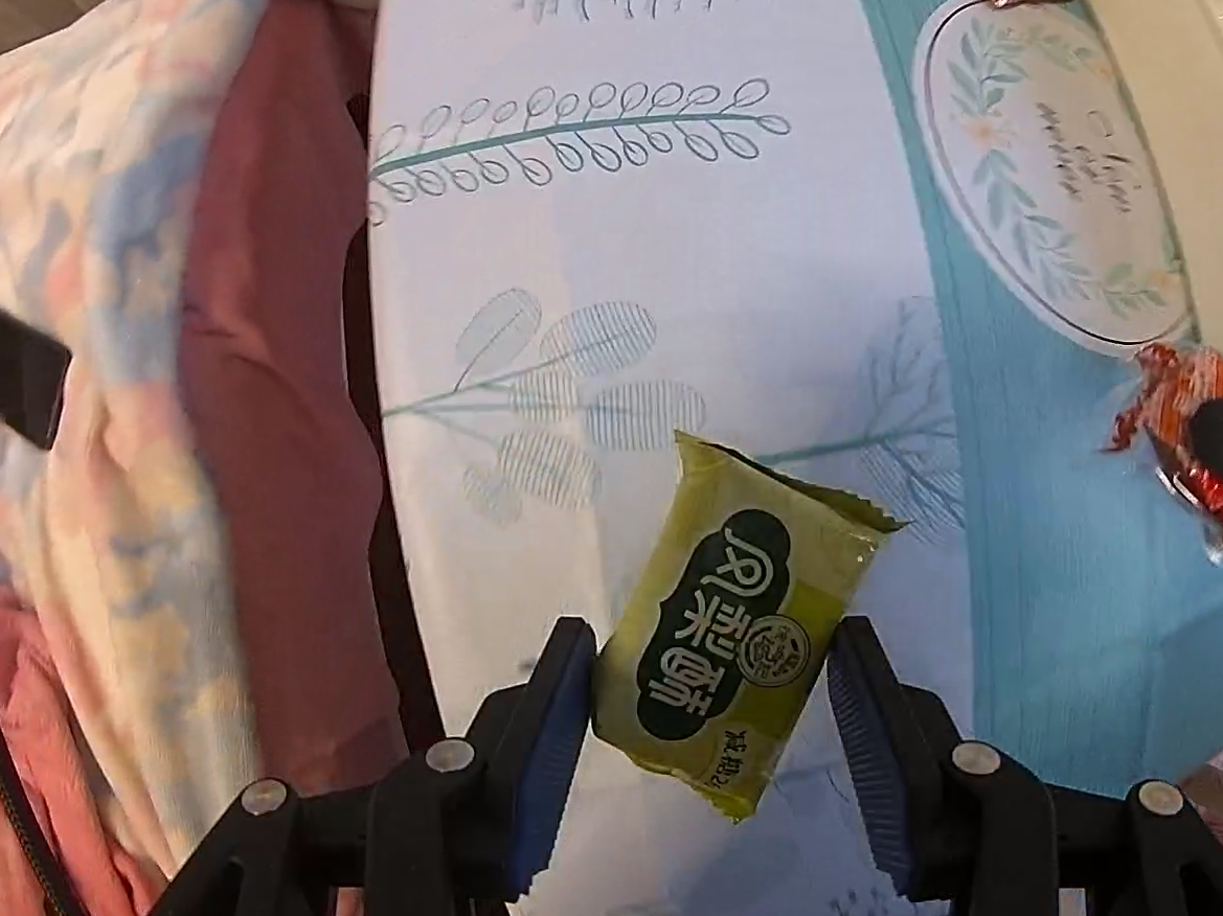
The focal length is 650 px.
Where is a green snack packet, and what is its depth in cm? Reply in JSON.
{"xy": [745, 619], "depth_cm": 11.4}
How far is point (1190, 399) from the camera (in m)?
0.133
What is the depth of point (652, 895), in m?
0.221
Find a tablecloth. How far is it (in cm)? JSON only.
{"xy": [664, 205], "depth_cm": 21.6}
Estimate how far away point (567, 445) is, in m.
0.213
